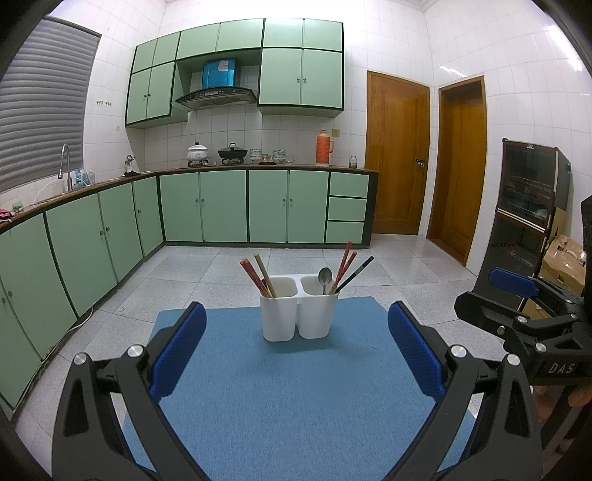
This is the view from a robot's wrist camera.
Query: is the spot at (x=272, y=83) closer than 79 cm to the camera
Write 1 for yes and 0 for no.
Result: 0
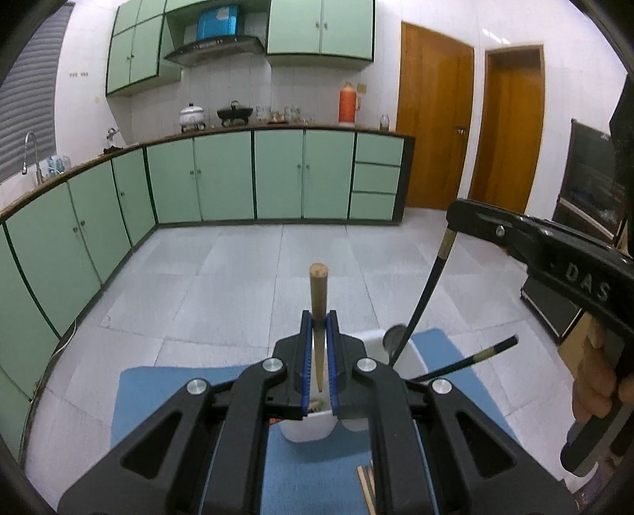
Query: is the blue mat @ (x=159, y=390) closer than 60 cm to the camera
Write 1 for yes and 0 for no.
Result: 1
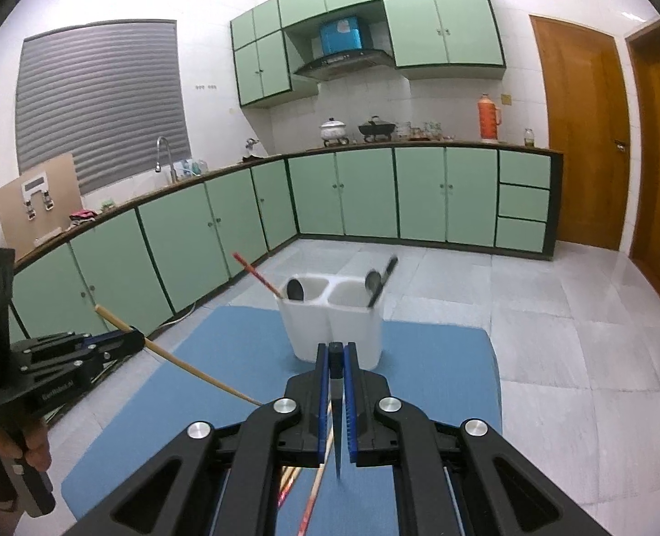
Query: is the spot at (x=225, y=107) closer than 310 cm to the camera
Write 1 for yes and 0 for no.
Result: 1
